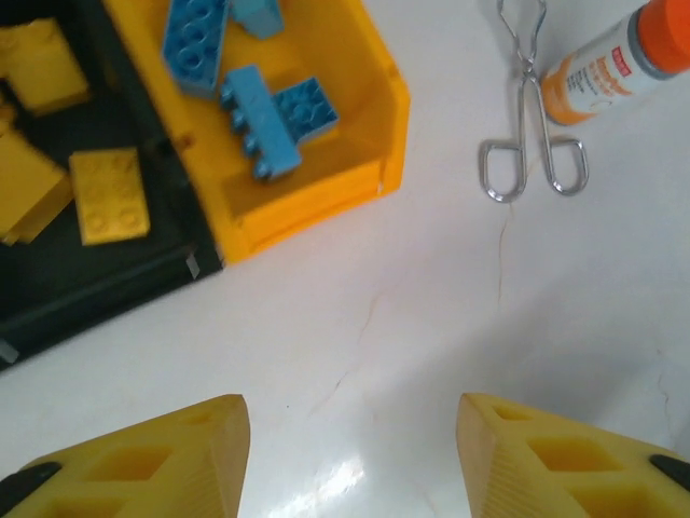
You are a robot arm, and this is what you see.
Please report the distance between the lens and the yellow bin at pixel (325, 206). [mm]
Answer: 249 millimetres.
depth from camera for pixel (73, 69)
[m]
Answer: 0.222 metres.
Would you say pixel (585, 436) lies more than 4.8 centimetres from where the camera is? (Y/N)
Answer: Y.
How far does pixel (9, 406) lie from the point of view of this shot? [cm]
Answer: 22.2 centimetres.
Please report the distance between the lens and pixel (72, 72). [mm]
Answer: 222 millimetres.
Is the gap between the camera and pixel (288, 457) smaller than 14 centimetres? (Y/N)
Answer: N.
